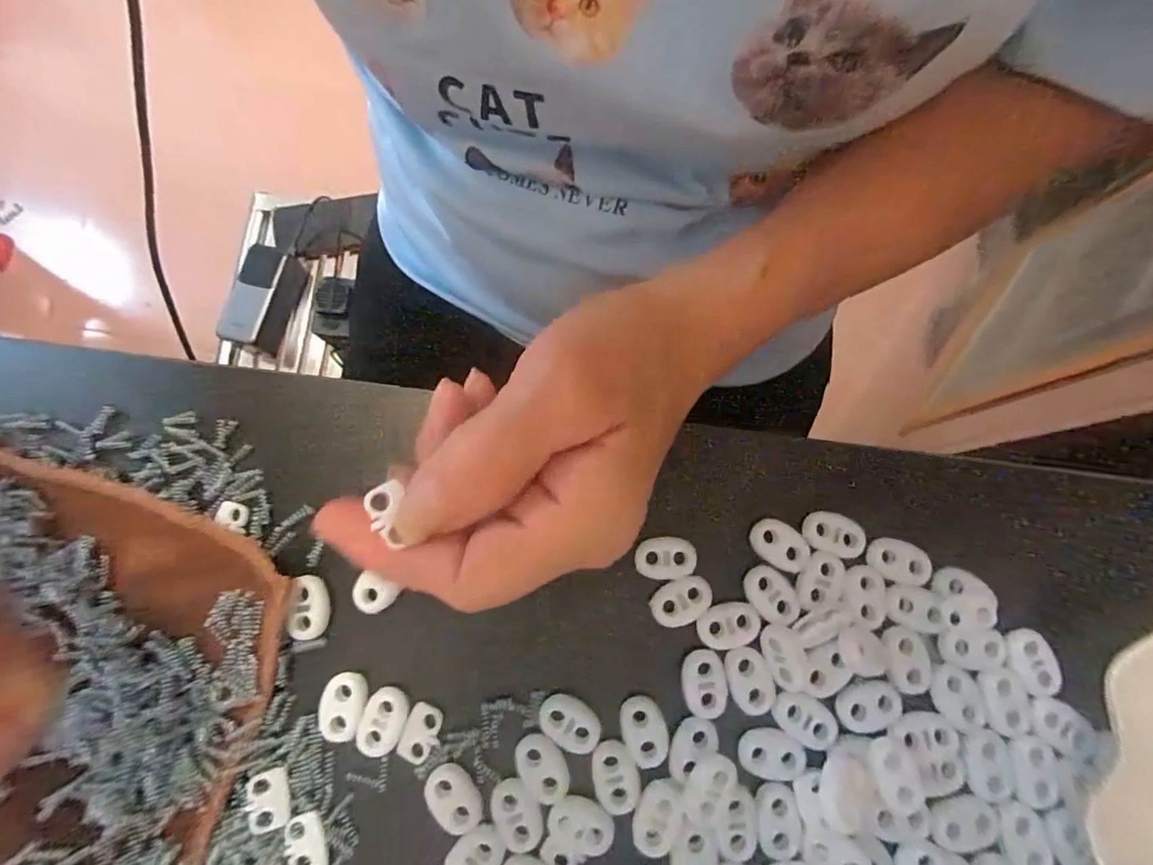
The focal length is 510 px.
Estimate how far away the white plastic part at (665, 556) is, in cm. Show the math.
Edge pixels: (633, 558), (697, 558)
Real size ≈ 2.4 cm
Apparent size = 697 − 633 = 64 px
Depth = focal length × real size ÷ apparent size = 510 × 2.4 ÷ 64 = 19.1 cm
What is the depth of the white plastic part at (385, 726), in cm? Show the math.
Edge pixels: (396, 687), (369, 757)
Real size ≈ 2.7 cm
Apparent size = √((396 − 369)² + (757 − 687)²) = 75 px
Depth = focal length × real size ÷ apparent size = 510 × 2.7 ÷ 75 = 18.4 cm
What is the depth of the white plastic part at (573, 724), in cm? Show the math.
Edge pixels: (544, 700), (596, 747)
Real size ≈ 2.4 cm
Apparent size = √((596 − 544)² + (747 − 700)²) = 70 px
Depth = focal length × real size ÷ apparent size = 510 × 2.4 ÷ 70 = 17.5 cm
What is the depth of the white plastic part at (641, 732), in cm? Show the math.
Edge pixels: (631, 696), (657, 767)
Real size ≈ 2.6 cm
Apparent size = √((657 − 631)² + (767 − 696)²) = 76 px
Depth = focal length × real size ÷ apparent size = 510 × 2.6 ÷ 76 = 17.4 cm
